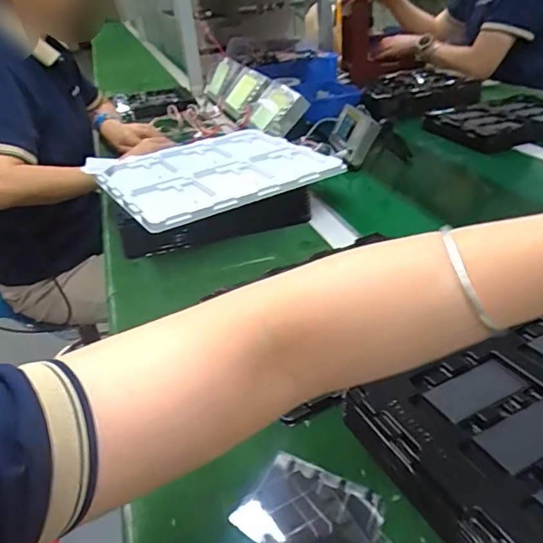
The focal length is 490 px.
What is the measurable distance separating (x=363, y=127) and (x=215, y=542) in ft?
2.501

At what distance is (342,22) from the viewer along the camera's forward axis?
1.690 m

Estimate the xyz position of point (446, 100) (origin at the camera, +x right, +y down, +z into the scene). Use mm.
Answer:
(422, -413, 1188)

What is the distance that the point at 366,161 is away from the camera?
93.7cm

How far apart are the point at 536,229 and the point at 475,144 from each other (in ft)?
2.624

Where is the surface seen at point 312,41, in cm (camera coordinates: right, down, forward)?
(14.7, -81.5, 174.3)

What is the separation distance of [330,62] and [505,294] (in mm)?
1532

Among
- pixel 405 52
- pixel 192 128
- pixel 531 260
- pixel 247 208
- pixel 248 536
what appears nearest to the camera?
pixel 531 260

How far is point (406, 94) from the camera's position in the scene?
49.79 inches

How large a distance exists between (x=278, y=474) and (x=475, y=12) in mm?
1519

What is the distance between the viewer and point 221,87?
59.98 inches

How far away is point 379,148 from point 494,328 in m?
0.716

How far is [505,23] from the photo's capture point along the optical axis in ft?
4.229

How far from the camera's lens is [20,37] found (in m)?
1.037

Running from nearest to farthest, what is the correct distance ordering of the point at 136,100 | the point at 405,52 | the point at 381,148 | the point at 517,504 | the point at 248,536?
the point at 517,504
the point at 248,536
the point at 381,148
the point at 405,52
the point at 136,100

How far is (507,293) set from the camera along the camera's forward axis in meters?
0.255

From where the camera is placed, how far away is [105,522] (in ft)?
3.485

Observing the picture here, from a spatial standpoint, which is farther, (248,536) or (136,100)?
(136,100)

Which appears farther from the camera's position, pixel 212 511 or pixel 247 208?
pixel 247 208

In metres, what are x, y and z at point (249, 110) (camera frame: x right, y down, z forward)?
(-0.052, -0.390, 1.194)

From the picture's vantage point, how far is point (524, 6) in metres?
1.276

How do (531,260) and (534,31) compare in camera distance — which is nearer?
(531,260)

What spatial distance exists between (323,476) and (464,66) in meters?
1.293
